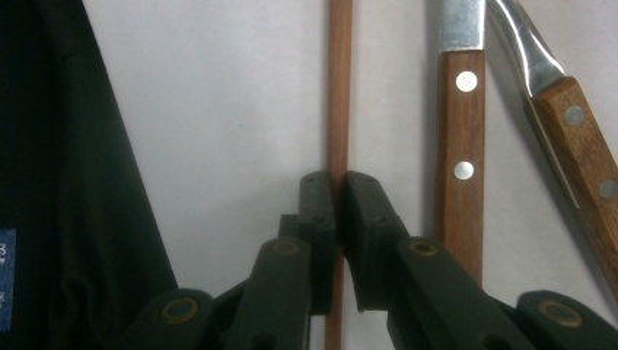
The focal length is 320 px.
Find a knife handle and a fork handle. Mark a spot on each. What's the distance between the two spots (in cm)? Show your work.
Knife handle: pixel (461, 159), depth ≈ 9.9 cm
Fork handle: pixel (583, 146), depth ≈ 9.8 cm
Gap across the image ≈ 3.8 cm
Depth gap = 9.9 - 9.8 = 0.1 cm
Total distance = √(gap across the image² + depth gap²) = √(3.8² + 0.1²) = 3.8 cm
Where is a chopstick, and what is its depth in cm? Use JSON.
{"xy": [338, 88], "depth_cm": 10.4}
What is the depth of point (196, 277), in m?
0.113
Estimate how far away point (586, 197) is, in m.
0.101
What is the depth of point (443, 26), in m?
0.098
